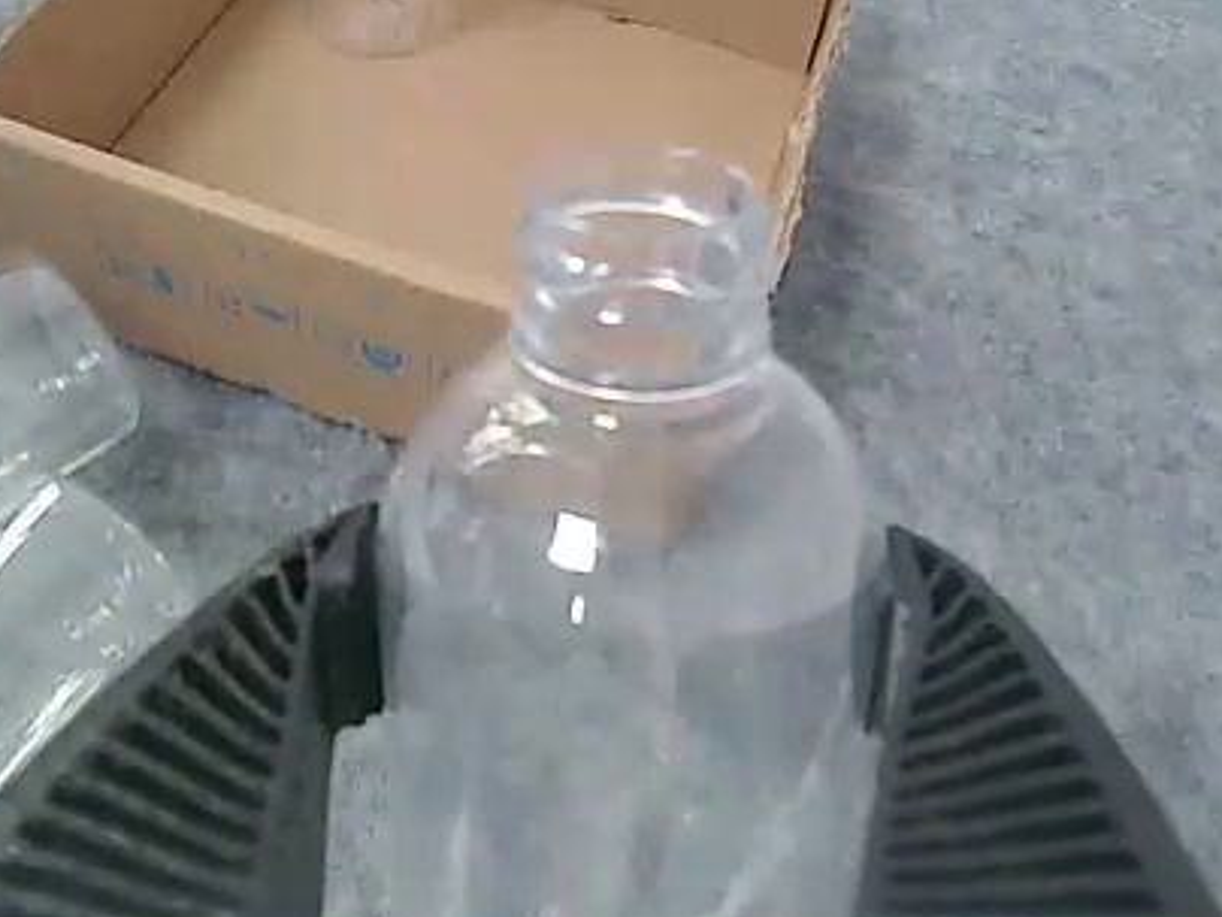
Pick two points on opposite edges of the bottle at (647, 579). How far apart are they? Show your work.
Physical size ≈ 4.5 cm
Edge pixels: (382, 579), (881, 579)
Apparent size = 881 - 382 = 499 px
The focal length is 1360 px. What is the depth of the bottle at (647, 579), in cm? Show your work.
Depth = focal length · physical size / apparent size = 1360 · 4.5 / 499 = 12.3 cm
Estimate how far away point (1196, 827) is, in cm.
24.1
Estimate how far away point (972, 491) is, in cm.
27.9
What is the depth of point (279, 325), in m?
0.27
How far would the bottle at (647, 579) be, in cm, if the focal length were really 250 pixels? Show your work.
Depth = focal length · physical size / apparent size = 250 · 4.5 / 499 = 2.3 cm
